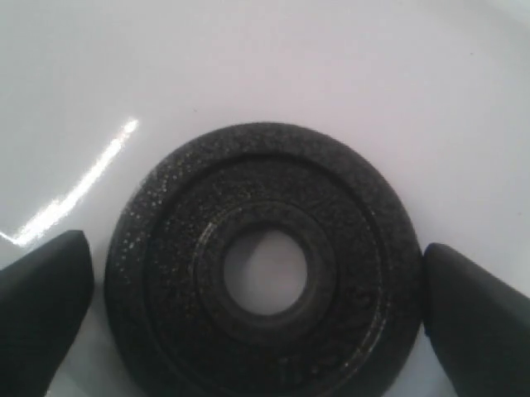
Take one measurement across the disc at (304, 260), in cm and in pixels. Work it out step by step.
Actual span ~ 7.9 cm
Opposite edges: (108, 260), (419, 260)
Apparent span = 419 - 108 = 311 px
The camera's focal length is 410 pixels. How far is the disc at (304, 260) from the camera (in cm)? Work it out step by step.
Depth = focal length * actual span / apparent span = 410 * 7.9 / 311 = 10.4 cm
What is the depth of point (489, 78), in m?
0.143
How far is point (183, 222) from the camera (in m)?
0.106
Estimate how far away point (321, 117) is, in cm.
13.6
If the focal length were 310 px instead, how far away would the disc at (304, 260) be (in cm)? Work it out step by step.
Depth = focal length * actual span / apparent span = 310 * 7.9 / 311 = 7.9 cm
